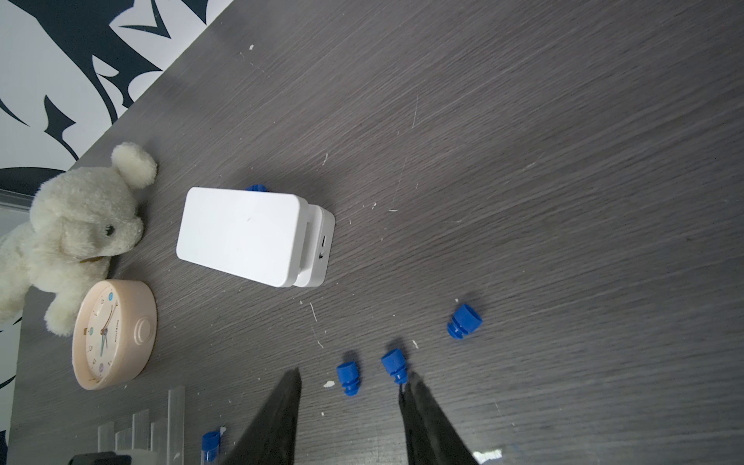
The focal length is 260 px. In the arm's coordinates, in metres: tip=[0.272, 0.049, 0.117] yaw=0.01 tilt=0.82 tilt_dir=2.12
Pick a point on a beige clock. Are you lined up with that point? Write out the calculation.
Beige clock: pixel (117, 317)
Where the gripper would land, going straight down: (434, 340)
Error right in the image: about -0.369 m
Error up in the image: about 0.002 m
Image right, in the arm's axes = (cos(yaw), sin(yaw)) = (cos(0.01), sin(0.01)) = (1.000, 0.010)
Image up, in the arm's axes = (-sin(yaw), cos(yaw)) = (-0.010, 1.000)
Move = error right * image right + error up * image up = -0.369 * (1.000, 0.010) + 0.002 * (-0.010, 1.000) = (-0.369, -0.002) m
Goal = tip + move = (0.272, 0.049) + (-0.369, -0.002) = (-0.097, 0.047) m
Length of the move = sqrt((-0.369)^2 + (-0.002)^2) = 0.369 m
Lined up (within 0.02 m)? 0.369 >= 0.02, so no
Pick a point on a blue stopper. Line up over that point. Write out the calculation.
Blue stopper: pixel (466, 320)
Where the gripper would land, going straight down: (434, 340)
Error right in the image: about 0.024 m
Error up in the image: about 0.015 m
Image right, in the arm's axes = (cos(yaw), sin(yaw)) = (cos(0.01), sin(0.01)) = (1.000, 0.010)
Image up, in the arm's axes = (-sin(yaw), cos(yaw)) = (-0.010, 1.000)
Move = error right * image right + error up * image up = 0.024 * (1.000, 0.010) + 0.015 * (-0.010, 1.000) = (0.024, 0.015) m
Goal = tip + move = (0.272, 0.049) + (0.024, 0.015) = (0.296, 0.064) m
Length of the move = sqrt(0.024^2 + 0.015^2) = 0.028 m
Lined up to begin with (within 0.02 m)? 0.028 >= 0.02, so no
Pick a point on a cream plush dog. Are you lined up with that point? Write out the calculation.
Cream plush dog: pixel (83, 226)
Where the gripper would land, going straight down: (434, 340)
Error right in the image: about -0.386 m
Error up in the image: about 0.100 m
Image right, in the arm's axes = (cos(yaw), sin(yaw)) = (cos(0.01), sin(0.01)) = (1.000, 0.010)
Image up, in the arm's axes = (-sin(yaw), cos(yaw)) = (-0.010, 1.000)
Move = error right * image right + error up * image up = -0.386 * (1.000, 0.010) + 0.100 * (-0.010, 1.000) = (-0.387, 0.096) m
Goal = tip + move = (0.272, 0.049) + (-0.387, 0.096) = (-0.115, 0.145) m
Length of the move = sqrt((-0.387)^2 + 0.096^2) = 0.399 m
Lined up (within 0.02 m)? 0.399 >= 0.02, so no
